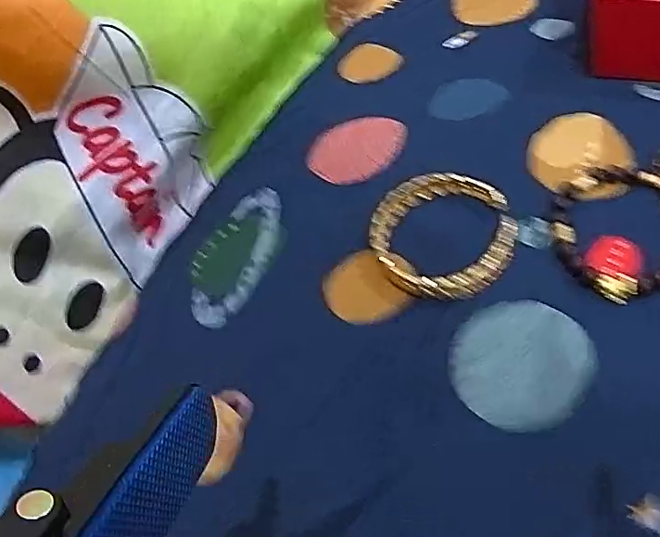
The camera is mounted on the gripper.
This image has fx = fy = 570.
Q1. How far into the scene is the planet-print sheet at (518, 502), counting from the camera in cm?
A1. 16.0

Q2. So how far is the spot at (337, 23) from the planet-print sheet at (518, 502) in cm?
A2. 32.1

Q3. Can you tell how far the spot at (361, 463) is from the camera in cm?
A3. 18.5

